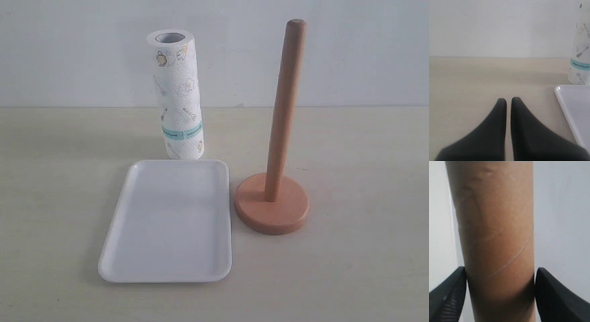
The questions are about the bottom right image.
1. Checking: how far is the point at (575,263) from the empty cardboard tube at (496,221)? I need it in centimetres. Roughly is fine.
~47 cm
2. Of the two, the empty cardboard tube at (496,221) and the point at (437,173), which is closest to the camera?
The empty cardboard tube at (496,221)
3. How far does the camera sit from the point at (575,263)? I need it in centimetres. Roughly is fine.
~50 cm
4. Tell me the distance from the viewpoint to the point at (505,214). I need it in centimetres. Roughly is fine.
~8 cm
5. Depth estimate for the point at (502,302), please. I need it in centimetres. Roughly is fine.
~10 cm
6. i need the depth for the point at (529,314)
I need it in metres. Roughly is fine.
~0.12 m
